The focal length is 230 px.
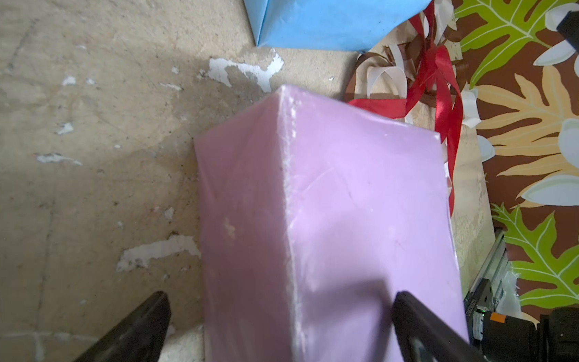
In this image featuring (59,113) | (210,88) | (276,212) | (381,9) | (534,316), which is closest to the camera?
(276,212)

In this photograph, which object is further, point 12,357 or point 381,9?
point 381,9

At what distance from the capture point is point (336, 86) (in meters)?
0.214

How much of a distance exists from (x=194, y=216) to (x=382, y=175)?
98 millimetres

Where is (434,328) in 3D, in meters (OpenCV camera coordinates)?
(0.046, 0.044, 0.075)

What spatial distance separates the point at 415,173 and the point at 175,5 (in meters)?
0.159

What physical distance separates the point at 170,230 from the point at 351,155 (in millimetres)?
95

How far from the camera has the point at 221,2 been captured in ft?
0.481

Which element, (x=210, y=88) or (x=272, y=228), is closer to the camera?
(x=272, y=228)

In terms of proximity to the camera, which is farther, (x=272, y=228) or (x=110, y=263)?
(x=110, y=263)

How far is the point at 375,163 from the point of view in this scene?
101 mm

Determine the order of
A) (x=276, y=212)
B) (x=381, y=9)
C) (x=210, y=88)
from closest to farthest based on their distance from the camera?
1. (x=276, y=212)
2. (x=210, y=88)
3. (x=381, y=9)

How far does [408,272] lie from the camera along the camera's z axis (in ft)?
0.359

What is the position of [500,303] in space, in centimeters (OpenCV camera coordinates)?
(40.8, 22.3, 46.1)

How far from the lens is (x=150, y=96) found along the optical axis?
0.117m

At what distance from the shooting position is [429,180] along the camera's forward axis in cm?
13.2

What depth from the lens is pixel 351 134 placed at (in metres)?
0.092

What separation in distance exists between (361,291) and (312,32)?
15.2 centimetres

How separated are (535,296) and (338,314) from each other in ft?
2.419

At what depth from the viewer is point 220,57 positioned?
0.143 m

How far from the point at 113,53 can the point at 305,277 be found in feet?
0.425

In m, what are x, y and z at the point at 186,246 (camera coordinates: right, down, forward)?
(-0.055, 0.032, 0.121)

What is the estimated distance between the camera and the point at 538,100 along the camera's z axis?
1.567ft
